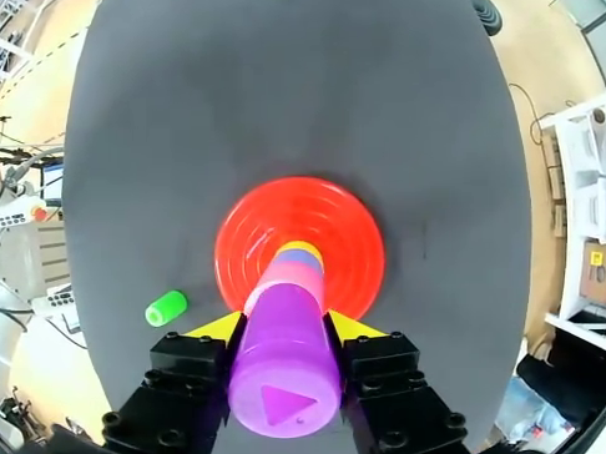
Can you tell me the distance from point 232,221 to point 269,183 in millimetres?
51

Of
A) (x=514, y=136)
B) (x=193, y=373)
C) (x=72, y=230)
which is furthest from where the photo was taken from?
(x=72, y=230)

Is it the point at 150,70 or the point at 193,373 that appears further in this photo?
the point at 150,70

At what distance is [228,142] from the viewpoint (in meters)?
0.268

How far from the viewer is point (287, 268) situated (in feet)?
0.496

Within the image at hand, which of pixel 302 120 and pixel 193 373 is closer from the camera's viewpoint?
pixel 193 373

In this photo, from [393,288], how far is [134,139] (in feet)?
1.175

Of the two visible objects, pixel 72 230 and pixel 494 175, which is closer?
pixel 494 175

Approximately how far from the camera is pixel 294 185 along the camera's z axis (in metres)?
0.248

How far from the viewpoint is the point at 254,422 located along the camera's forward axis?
69 millimetres

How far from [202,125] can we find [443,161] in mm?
274

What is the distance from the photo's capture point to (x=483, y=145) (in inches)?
10.04

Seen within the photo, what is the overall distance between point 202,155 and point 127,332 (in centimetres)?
26.0

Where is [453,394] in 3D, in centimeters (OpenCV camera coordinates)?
(21.1, 23.5, 26.8)

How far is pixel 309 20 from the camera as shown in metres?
0.257

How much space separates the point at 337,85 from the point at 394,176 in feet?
0.388

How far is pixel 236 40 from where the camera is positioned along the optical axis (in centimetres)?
26.1

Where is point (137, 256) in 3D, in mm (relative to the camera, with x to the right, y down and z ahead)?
(-202, 37, 278)

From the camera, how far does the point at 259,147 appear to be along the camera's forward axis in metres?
0.267

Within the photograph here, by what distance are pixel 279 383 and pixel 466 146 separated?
0.308m

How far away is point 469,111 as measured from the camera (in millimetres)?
254

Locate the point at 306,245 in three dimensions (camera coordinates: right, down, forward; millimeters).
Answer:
(3, 16, 240)

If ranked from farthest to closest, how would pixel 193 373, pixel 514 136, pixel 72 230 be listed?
pixel 72 230 → pixel 514 136 → pixel 193 373
